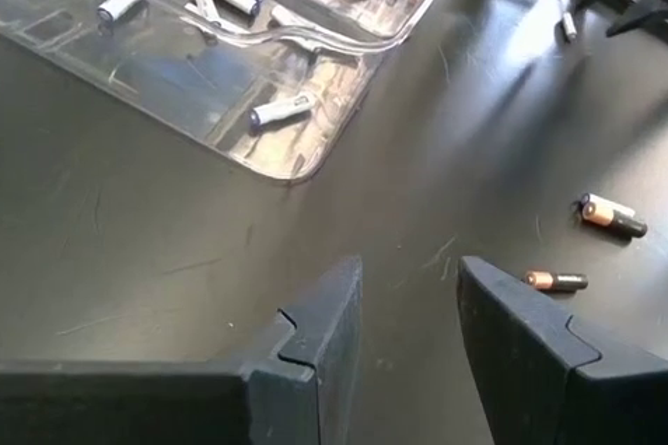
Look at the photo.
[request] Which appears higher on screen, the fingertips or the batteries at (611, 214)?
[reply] In the shot, the batteries at (611, 214) appears higher than the fingertips.
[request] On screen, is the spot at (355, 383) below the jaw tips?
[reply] Yep.
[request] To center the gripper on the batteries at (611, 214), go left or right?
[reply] The side of the gripper that the batteries at (611, 214) is on is the right.
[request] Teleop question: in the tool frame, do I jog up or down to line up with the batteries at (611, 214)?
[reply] For pointing at the batteries at (611, 214), the required vertical shift in the end effector's frame is down.
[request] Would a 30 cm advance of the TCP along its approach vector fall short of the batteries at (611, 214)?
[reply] Nope
